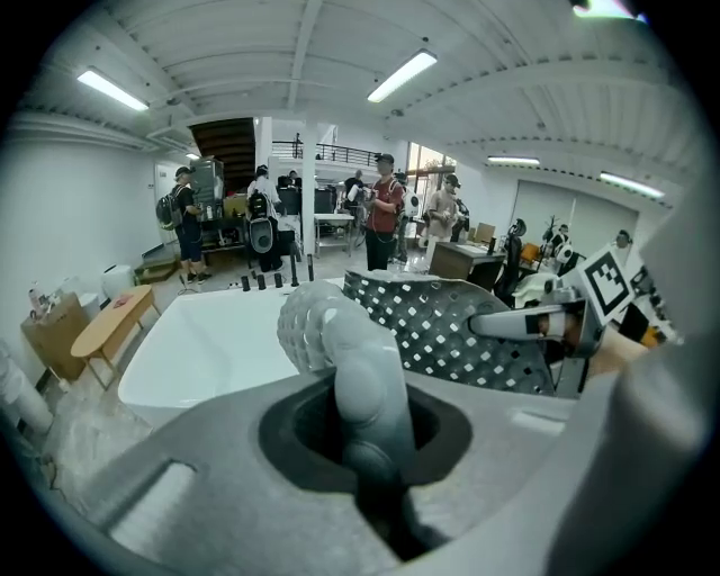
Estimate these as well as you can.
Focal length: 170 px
> what depth is point (402, 268) at
(A) 5.83 m (B) 2.85 m
B
> Give an estimate of the distance between point (487, 176) and point (277, 213).
(A) 5.70 m (B) 12.23 m (C) 26.27 m (D) 56.40 m
A
> Is point (443, 259) located more distant from the camera compared to point (361, 408)?
(A) No (B) Yes
B
